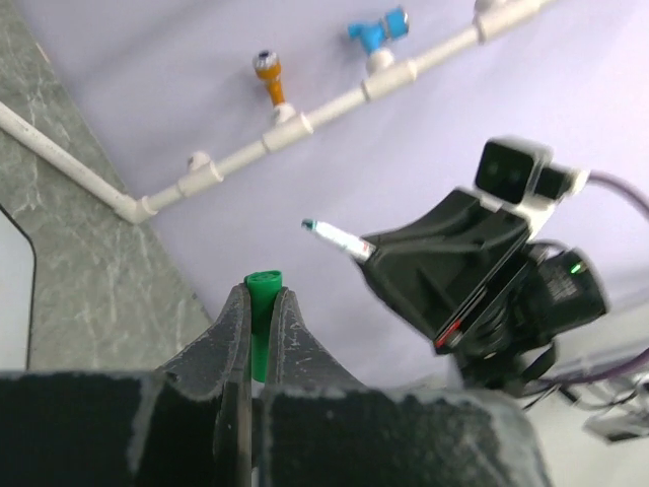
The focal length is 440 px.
- Please tell me whether the spot at (402, 308) or the spot at (578, 367) is farther from the camera.
- The spot at (578, 367).
- Guess how far the spot at (223, 324) is from the lens.
- 107 mm.
- What distance separates the spot at (97, 61) from the camera?
- 690 mm.
- Distance of the spot at (281, 294) from camera < 90 mm? Return a boolean.
- False
- Verify: the spot at (78, 358) has smaller depth from the camera than the spot at (470, 64). Return a boolean.
- True
- What distance is there between the spot at (402, 308) and the spot at (281, 294)?
- 155 mm.
